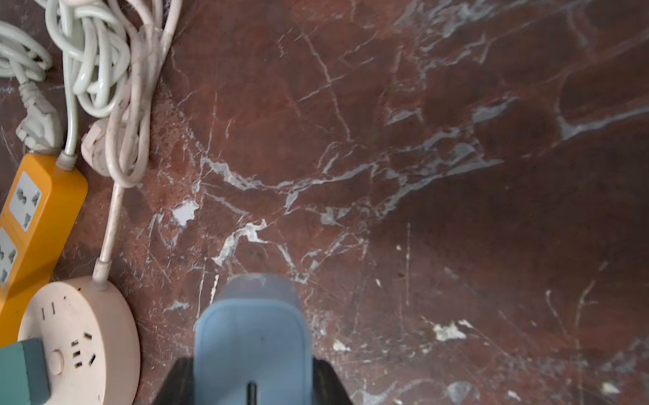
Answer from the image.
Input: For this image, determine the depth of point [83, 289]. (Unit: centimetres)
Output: 21.7cm
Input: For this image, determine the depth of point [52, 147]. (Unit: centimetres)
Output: 24.9cm
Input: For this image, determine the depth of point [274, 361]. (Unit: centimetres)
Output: 8.5cm
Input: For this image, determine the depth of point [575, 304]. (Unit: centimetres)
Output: 16.4cm
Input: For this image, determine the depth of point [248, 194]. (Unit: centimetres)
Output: 20.9cm
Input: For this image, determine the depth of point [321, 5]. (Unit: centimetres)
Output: 19.8cm
